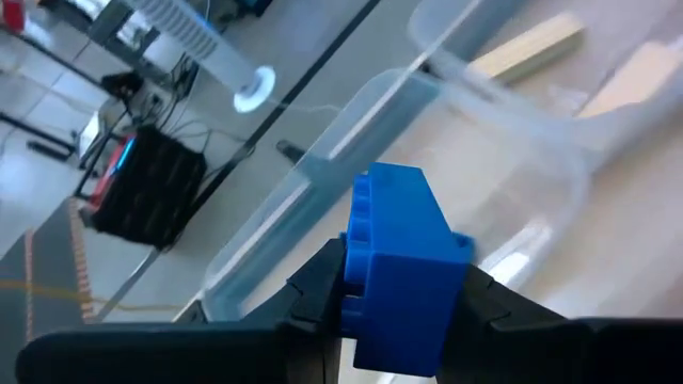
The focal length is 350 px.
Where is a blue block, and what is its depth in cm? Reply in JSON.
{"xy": [409, 259], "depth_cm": 6.9}
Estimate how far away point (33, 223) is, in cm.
272.6
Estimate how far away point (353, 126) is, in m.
0.283
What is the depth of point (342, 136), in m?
0.283
